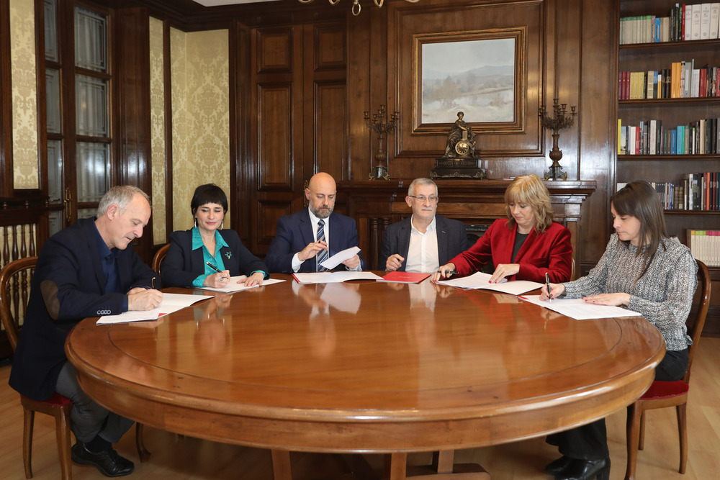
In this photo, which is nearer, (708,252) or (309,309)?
(309,309)

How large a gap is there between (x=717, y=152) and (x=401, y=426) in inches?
176

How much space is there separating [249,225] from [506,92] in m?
2.89

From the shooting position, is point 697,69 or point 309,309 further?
point 697,69

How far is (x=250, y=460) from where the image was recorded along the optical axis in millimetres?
2504

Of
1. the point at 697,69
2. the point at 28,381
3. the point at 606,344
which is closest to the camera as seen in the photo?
the point at 606,344

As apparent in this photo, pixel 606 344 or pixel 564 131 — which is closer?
pixel 606 344

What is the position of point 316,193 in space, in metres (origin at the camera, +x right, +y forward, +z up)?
(-0.25, 3.46, 0.27)

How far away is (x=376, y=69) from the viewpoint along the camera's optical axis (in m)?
5.23

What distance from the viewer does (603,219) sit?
482 cm

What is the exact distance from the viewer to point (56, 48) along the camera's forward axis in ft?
15.3

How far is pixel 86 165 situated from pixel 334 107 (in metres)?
2.32

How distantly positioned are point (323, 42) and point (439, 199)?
2.13 metres

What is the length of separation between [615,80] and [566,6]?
0.71m

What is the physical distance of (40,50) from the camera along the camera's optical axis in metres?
4.34

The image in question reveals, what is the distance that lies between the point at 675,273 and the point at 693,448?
3.26ft

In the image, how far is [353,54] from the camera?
531 centimetres

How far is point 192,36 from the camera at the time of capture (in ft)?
20.4

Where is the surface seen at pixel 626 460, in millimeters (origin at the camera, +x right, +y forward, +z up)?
(1127, 2537, -933)

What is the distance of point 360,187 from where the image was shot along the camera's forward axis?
498cm

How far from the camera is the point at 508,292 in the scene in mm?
2500

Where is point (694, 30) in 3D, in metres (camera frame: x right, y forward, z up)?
(2.54, 4.56, 1.59)

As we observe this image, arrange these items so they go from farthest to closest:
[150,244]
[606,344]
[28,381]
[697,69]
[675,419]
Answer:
[150,244] > [697,69] > [675,419] > [28,381] > [606,344]
